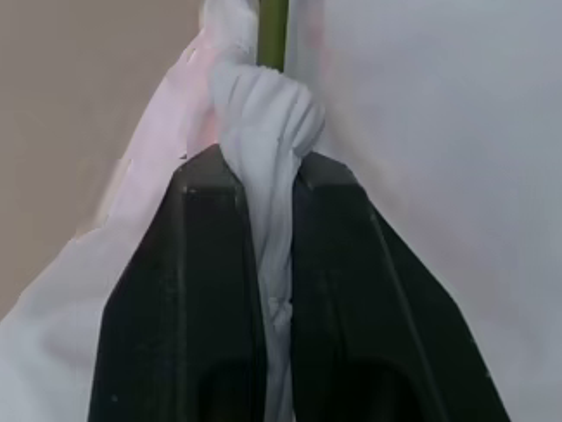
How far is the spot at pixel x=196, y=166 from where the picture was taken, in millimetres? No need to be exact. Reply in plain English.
81 millimeters.

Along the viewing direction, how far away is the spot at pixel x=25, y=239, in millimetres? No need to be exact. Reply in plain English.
Depth: 291 millimeters.

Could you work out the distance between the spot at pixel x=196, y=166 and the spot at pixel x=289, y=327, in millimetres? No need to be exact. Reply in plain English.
Around 21 millimeters.

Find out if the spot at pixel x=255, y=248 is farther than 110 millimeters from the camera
No

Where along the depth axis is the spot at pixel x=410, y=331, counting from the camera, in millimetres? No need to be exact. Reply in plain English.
The depth is 67 millimeters.

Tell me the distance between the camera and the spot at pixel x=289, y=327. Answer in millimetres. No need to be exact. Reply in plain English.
The depth is 76 millimeters.

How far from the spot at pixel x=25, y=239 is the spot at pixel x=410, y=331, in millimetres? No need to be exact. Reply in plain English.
approx 256 millimeters

